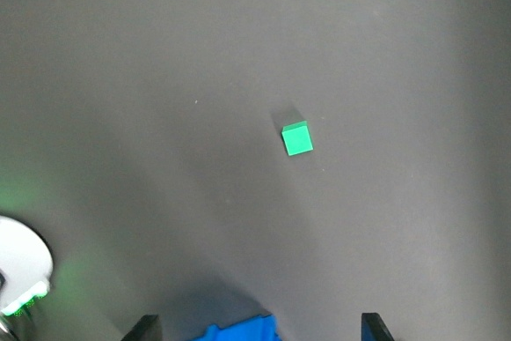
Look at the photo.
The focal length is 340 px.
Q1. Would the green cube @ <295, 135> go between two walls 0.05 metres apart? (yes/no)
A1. Yes.

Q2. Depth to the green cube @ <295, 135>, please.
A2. Approx. 0.473 metres.

